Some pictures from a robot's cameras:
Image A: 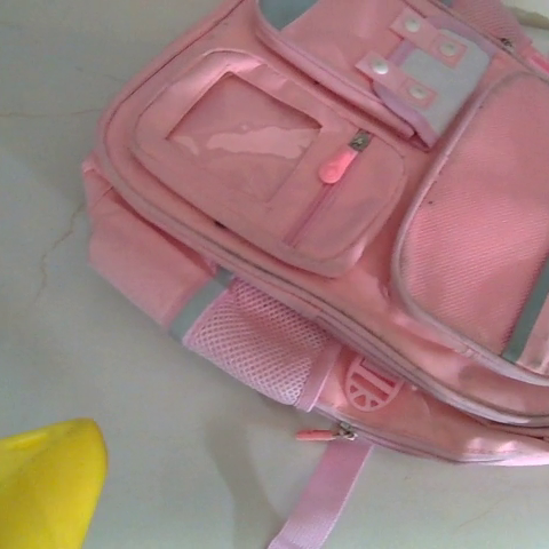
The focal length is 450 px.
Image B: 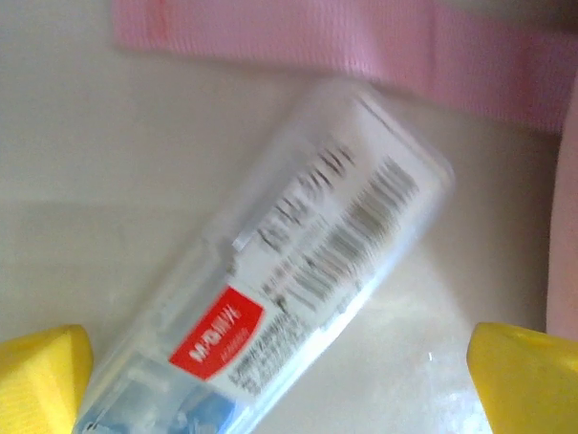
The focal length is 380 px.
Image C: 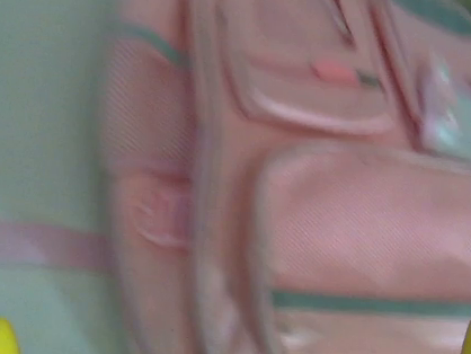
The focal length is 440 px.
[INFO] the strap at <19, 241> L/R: Left
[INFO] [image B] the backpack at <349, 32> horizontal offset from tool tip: Right 1.7cm
